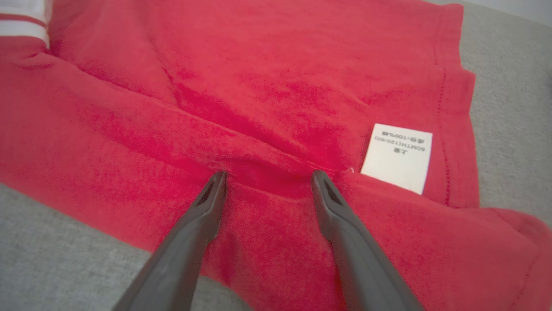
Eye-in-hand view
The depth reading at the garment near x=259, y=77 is 15 cm.
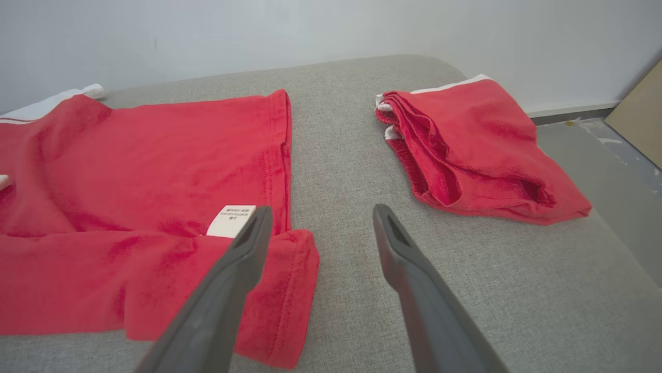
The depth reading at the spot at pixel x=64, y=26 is 38 cm.
